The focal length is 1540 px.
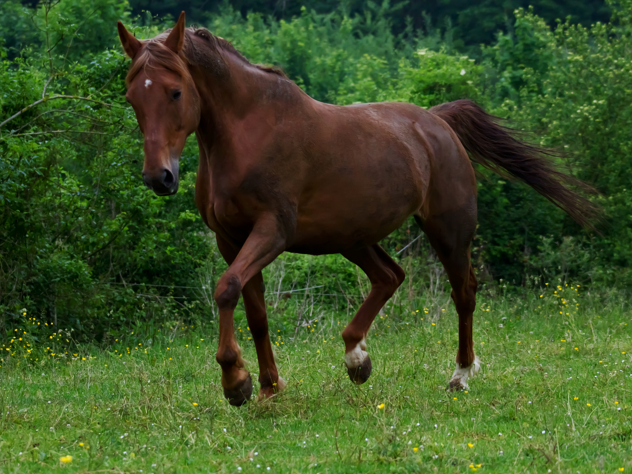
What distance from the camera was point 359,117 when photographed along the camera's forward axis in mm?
10983

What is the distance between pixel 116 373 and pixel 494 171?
3.83 meters

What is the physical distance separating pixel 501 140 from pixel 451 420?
4.85 meters

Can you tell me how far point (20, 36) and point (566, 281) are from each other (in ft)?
107

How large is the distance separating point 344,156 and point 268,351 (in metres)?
1.48

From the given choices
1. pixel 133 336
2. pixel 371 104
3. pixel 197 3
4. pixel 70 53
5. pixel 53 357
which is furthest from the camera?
pixel 197 3

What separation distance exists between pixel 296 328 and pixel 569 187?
6.23m

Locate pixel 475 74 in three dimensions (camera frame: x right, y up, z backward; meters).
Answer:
(2.81, 2.87, -27.25)

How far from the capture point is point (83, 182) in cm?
2011

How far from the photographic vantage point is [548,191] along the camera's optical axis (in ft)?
44.4

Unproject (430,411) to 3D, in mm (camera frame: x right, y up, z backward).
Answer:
(721, -1103, -9715)

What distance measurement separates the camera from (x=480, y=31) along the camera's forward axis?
7021 cm

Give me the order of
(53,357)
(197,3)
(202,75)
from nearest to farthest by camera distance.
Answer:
(202,75) < (53,357) < (197,3)

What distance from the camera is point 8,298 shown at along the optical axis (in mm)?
16907

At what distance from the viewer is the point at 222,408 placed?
31.2 feet

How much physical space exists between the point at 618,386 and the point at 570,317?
6.58 meters

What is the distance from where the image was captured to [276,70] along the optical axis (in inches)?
409

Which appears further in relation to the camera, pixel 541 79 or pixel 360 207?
pixel 541 79

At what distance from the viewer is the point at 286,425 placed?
361 inches

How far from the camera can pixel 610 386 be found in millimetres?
11333

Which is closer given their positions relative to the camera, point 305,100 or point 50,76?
point 305,100

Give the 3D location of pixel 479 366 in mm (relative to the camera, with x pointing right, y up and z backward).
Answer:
(1297, -1025, -12220)

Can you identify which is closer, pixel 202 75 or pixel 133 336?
pixel 202 75
